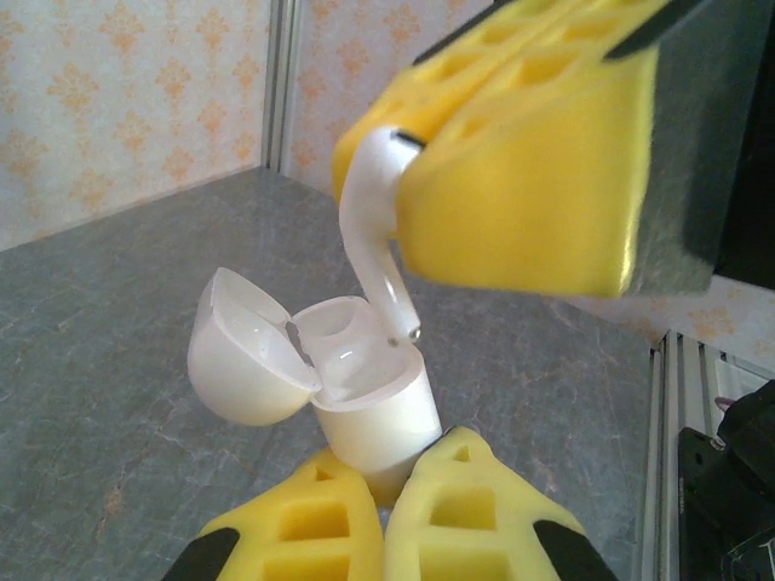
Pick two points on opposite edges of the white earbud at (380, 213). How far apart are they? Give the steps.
Actual span ≈ 2.9 cm
Endpoints: (379, 315), (381, 127)
Apparent span = √((381 - 379)² + (315 - 127)²) = 188 px
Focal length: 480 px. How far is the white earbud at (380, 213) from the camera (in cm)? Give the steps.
Depth = focal length · actual span / apparent span = 480 · 2.9 / 188 = 7.4 cm
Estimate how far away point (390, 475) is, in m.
0.080
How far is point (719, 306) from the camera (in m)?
0.652
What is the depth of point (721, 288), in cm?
64.2
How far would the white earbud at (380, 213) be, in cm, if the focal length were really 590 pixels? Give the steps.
Depth = focal length · actual span / apparent span = 590 · 2.9 / 188 = 9.1 cm
